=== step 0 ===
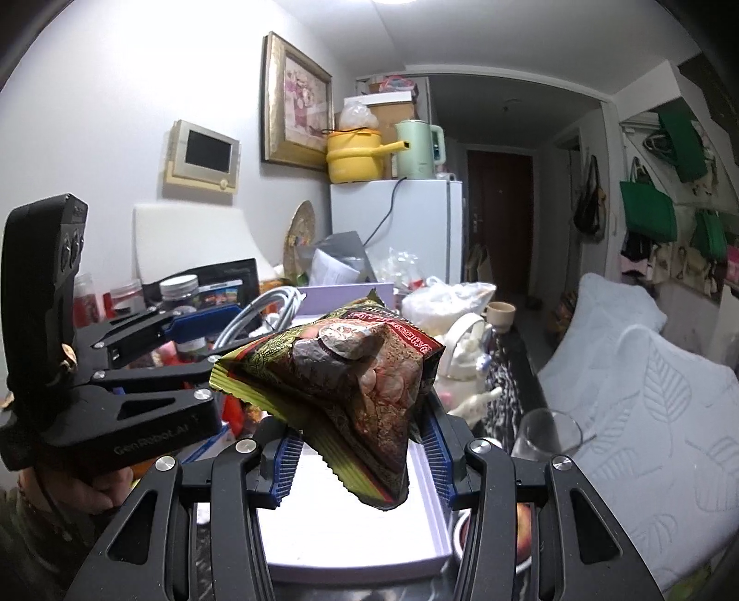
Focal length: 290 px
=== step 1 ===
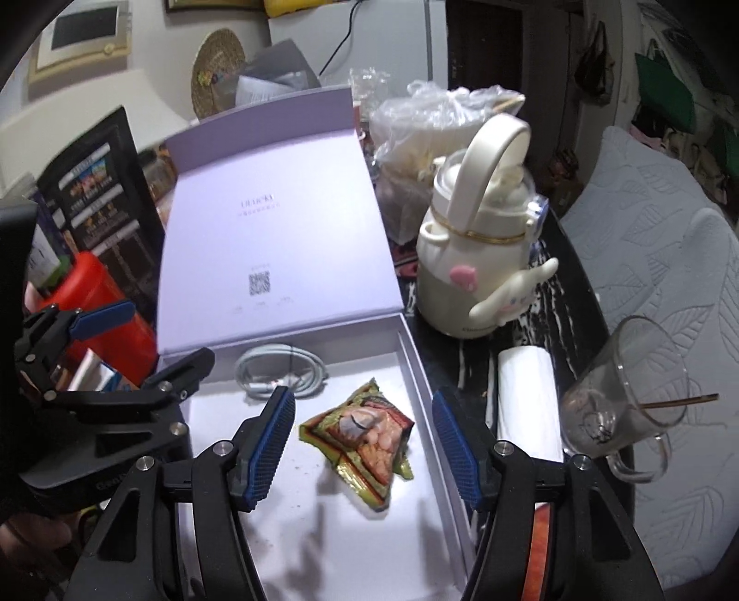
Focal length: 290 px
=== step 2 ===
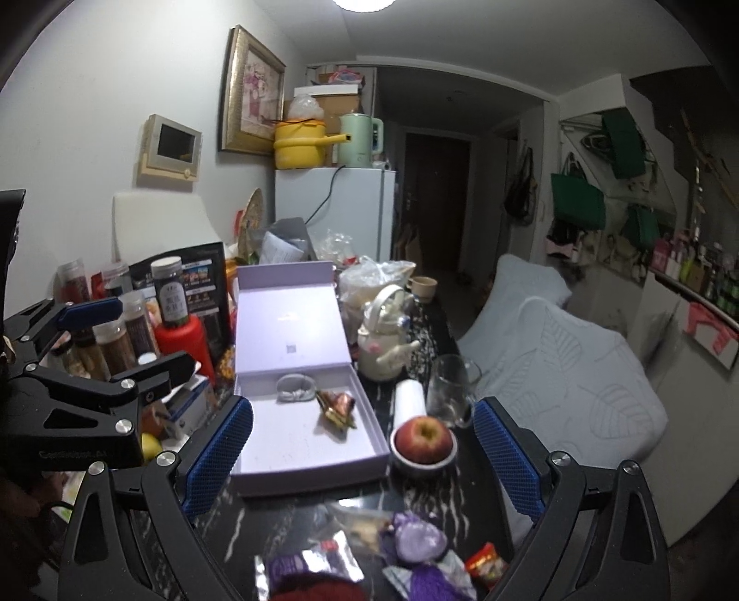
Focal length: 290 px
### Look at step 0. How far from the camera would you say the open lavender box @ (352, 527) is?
~0.272 m

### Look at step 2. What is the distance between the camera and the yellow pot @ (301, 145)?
~0.976 m

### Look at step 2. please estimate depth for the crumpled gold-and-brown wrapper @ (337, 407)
~0.450 m

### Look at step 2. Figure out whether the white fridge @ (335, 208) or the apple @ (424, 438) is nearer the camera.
the apple

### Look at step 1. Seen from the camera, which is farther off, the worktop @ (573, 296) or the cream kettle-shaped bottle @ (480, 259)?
the worktop

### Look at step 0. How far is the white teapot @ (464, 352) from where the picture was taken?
~0.372 m

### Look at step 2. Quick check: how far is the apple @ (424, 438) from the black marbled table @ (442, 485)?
~0.095 m

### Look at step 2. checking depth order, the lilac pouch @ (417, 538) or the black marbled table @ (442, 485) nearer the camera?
the lilac pouch

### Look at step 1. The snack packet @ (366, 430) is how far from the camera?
~0.168 m

